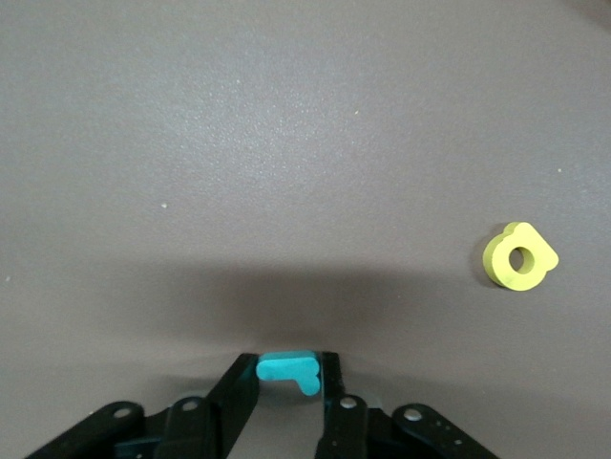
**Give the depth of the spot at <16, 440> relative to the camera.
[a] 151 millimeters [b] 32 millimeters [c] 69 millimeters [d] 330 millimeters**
[a] 151 millimeters

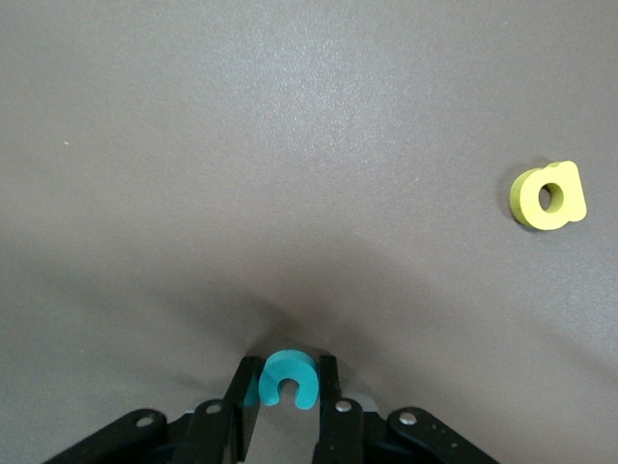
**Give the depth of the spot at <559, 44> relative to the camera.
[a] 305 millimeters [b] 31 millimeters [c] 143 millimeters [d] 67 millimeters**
[c] 143 millimeters

